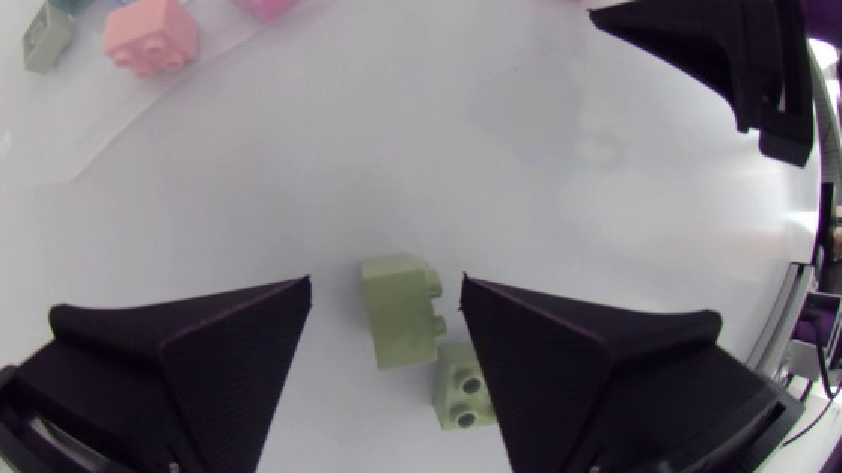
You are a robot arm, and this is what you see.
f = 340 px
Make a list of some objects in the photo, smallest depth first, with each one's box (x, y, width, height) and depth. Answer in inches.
green toy block: [362, 253, 84, 116], 3.8 in
green toy block: [434, 343, 63, 86], 4.3 in

